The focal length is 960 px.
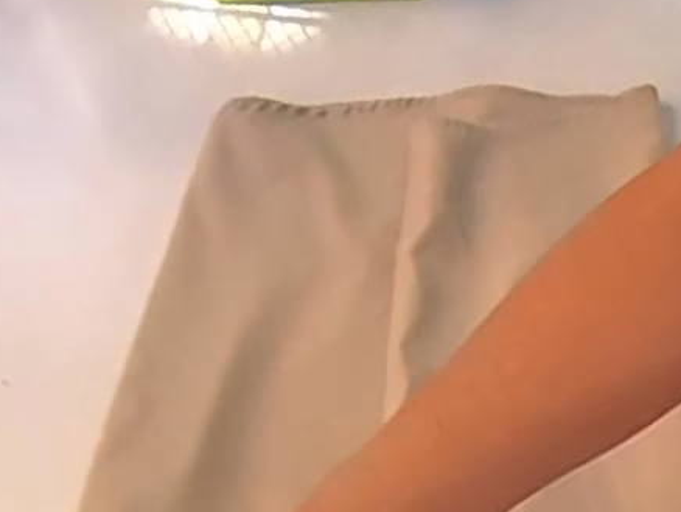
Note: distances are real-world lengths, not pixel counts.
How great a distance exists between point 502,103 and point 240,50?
228 millimetres

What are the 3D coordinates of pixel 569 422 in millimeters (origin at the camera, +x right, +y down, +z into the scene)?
(86, 62, 357)

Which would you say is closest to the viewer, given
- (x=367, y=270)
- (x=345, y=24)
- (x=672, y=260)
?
(x=672, y=260)

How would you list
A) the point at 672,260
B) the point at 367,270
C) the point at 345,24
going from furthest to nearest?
the point at 345,24
the point at 367,270
the point at 672,260

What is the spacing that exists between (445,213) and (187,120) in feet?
0.884

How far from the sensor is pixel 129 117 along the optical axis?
2.653 feet

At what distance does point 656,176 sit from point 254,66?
506 millimetres

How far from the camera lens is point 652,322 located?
1.106 ft

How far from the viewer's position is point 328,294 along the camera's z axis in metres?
0.618

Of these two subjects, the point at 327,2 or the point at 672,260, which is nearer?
the point at 672,260

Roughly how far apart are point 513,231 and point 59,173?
0.394 meters

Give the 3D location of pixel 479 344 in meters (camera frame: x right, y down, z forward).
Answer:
(0.053, 0.033, 0.364)

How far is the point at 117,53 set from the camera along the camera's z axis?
799 mm

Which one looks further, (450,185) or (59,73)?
(59,73)

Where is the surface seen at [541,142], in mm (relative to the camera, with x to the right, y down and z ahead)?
(141, -79, 656)

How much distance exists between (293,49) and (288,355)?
300 millimetres

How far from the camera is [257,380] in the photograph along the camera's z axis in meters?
0.578

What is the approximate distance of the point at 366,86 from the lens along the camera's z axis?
792 mm

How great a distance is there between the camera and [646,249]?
1.092 feet

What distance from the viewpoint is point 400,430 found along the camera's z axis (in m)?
0.371

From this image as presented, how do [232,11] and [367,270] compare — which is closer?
[367,270]

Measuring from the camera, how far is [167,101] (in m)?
0.802

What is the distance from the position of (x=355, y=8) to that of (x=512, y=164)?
9.10 inches
